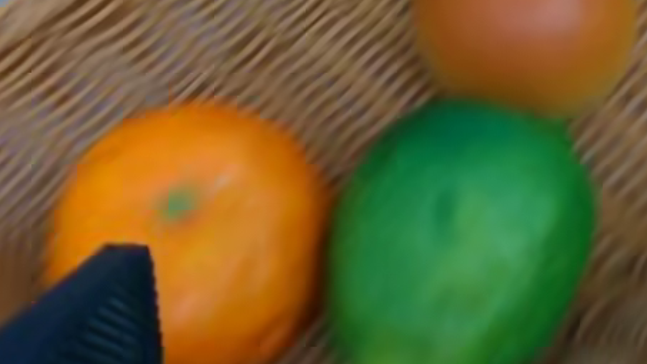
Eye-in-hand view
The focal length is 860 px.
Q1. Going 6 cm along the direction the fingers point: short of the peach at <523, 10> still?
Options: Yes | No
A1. Yes

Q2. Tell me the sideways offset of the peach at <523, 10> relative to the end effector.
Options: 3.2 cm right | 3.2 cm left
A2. 3.2 cm right

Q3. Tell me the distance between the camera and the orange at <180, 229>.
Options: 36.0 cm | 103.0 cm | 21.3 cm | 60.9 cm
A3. 21.3 cm

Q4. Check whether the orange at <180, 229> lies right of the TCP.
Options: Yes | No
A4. No

